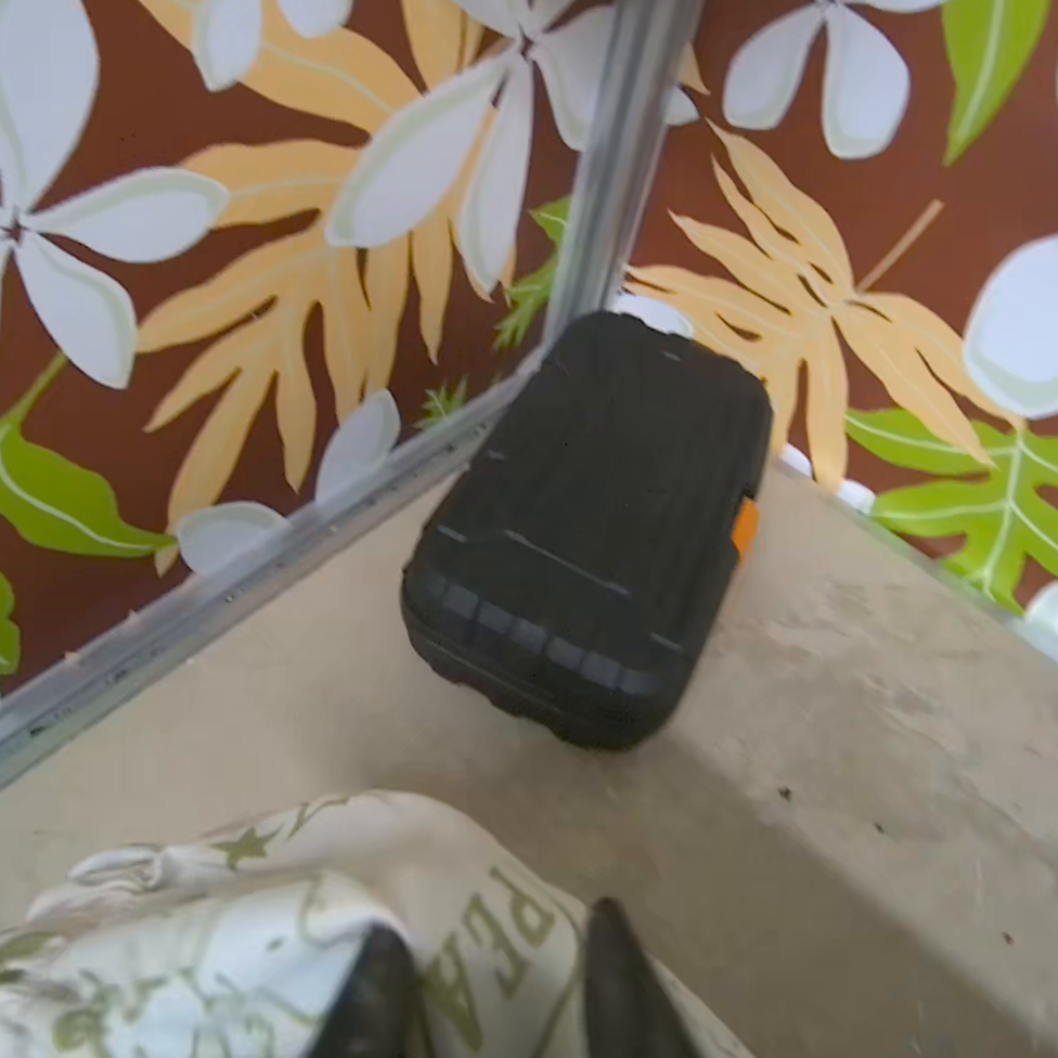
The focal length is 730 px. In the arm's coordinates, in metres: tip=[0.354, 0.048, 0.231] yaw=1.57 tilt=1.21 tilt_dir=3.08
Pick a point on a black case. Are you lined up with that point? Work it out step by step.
Black case: pixel (586, 555)
Where the gripper would land, going straight down: (494, 949)
Gap right in the picture ≈ 0.066 m
Gap up in the picture ≈ 0.193 m
Picture right, in the arm's axes = (cos(yaw), sin(yaw)) = (cos(1.57), sin(1.57)) = (0.001, 1.000)
Picture up, in the arm's axes = (-sin(yaw), cos(yaw)) = (-1.000, 0.001)
Move = gap right × picture right + gap up × picture up = 0.066 × (0.001, 1.000) + 0.193 × (-1.000, 0.001) = (-0.193, 0.066) m
New position = tip + move = (0.354, 0.048) + (-0.193, 0.066) = (0.161, 0.114) m
Length of the move = √((-0.193)² + 0.066²) = 0.204 m
Lined up (within 0.02 m)? 0.204 ≥ 0.02, so no
